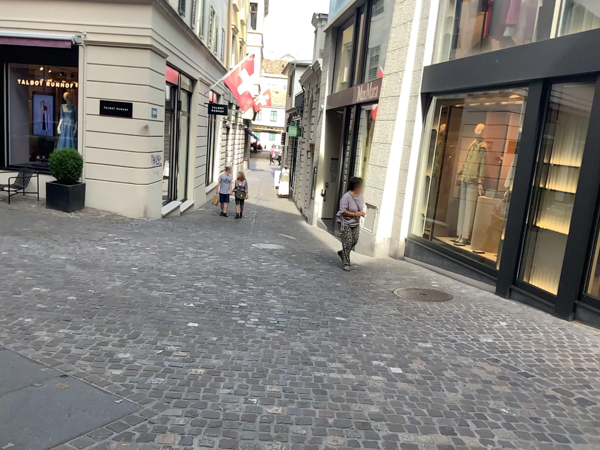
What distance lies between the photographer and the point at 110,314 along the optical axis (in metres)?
4.45

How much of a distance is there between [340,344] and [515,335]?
188 cm

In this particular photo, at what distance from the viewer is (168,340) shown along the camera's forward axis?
3932 millimetres

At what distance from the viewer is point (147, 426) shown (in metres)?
2.57

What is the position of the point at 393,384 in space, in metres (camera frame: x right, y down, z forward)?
(0.67, 1.09, 3.39)

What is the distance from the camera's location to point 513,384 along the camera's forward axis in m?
3.54

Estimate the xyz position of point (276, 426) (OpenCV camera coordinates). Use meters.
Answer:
(-0.10, 1.08, 2.67)

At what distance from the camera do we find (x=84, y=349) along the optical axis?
3.59 metres

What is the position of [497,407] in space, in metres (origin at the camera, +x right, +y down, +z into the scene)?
(1.27, 1.15, 3.12)

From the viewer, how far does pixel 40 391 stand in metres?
2.87

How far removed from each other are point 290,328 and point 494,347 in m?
1.81

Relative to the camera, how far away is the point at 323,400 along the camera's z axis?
3.04 m

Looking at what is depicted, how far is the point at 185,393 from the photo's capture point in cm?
300

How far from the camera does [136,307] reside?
15.5 ft
